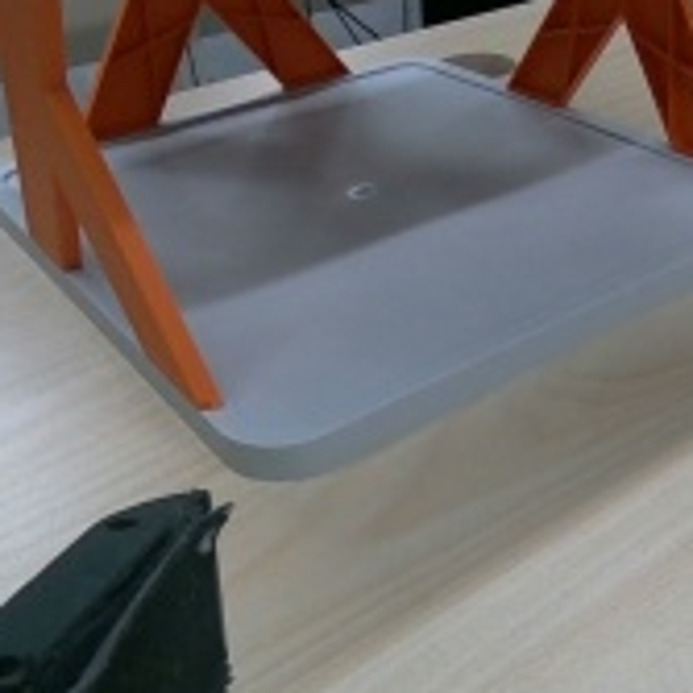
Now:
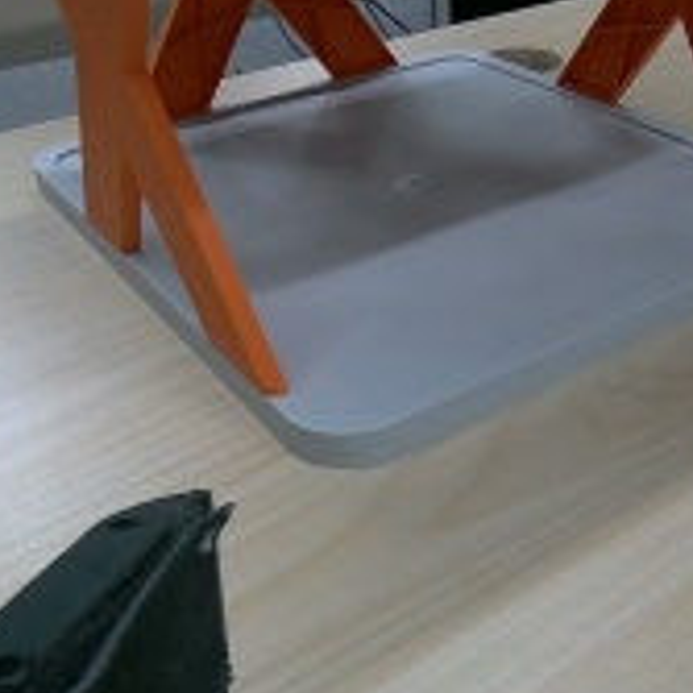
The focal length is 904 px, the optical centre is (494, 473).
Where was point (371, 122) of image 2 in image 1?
[320, 132]
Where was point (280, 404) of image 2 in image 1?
[214, 418]
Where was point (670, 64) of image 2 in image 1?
[619, 66]
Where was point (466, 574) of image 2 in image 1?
[399, 584]
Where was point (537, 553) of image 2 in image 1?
[471, 561]
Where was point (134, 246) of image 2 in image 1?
[76, 264]
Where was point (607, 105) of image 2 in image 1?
[559, 109]
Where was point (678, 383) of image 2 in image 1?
[619, 385]
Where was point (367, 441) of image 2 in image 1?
[302, 453]
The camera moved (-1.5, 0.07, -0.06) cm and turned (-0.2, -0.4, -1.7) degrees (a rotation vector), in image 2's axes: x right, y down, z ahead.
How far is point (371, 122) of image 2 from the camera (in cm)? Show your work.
In image 1: (320, 132)
Lens distortion: small
Corrected for the turn = (320, 132) rotated by (0.2, 0.4, 1.7) degrees = (337, 124)
Parallax in x = 337 - 371 = -34 px
Pixels from centre = 337 - 494 = -157 px
Depth = (focal length * move right - pixels from centre * move ahead) / parallax = (904 * (-1.5) - (-157) * (-0.06)) / (-34) = (-1356 - 9.42) / (-34) = -1365.42 / (-34) = 40.2 cm
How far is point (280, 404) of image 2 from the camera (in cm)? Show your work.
In image 1: (214, 418)
Lens distortion: small
Corrected for the turn = (214, 418) rotated by (0.2, 0.4, 1.7) degrees = (223, 407)
Parallax in x = 223 - 280 = -57 px
Pixels from centre = 223 - 494 = -271 px
Depth = (focal length * move right - pixels from centre * move ahead) / parallax = (904 * (-1.5) - (-271) * (-0.06)) / (-57) = (-1356 - 16.26) / (-57) = -1372.26 / (-57) = 24.1 cm
